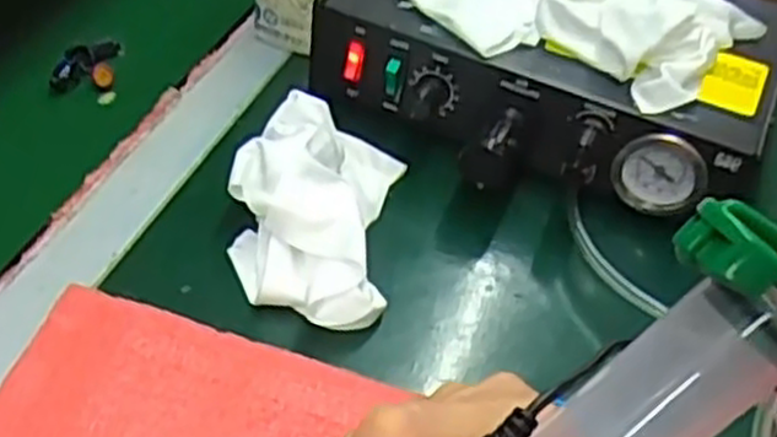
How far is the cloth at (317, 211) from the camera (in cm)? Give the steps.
Opposite edges: (317, 97), (317, 326)
Real size ≈ 10.9 cm
Size in pixels = 326 - 97 = 229 px
Focal length ≈ 910 px
Depth = focal length × real size / size in pixels = 910 × 10.9 / 229 = 43.3 cm
